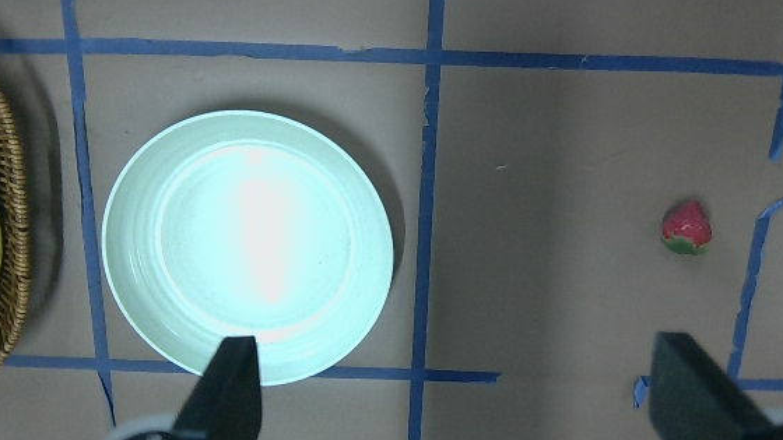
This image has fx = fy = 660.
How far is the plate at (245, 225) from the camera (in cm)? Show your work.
Real span ≈ 19.7 cm
Opposite edges: (103, 219), (392, 271)
Span in the image = sqrt((392 - 103)^2 + (271 - 219)^2) = 294 px
Depth = focal length * real span / span in the image = 660 * 19.7 / 294 = 44.2 cm
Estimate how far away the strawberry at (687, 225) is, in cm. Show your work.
Real span ≈ 3.6 cm
Opposite edges: (687, 201), (687, 253)
Span in the image = 253 - 201 = 52 px
Depth = focal length * real span / span in the image = 660 * 3.6 / 52 = 45.7 cm
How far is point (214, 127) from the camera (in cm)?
42.7
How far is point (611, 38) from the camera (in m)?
0.428
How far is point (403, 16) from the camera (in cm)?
42.5
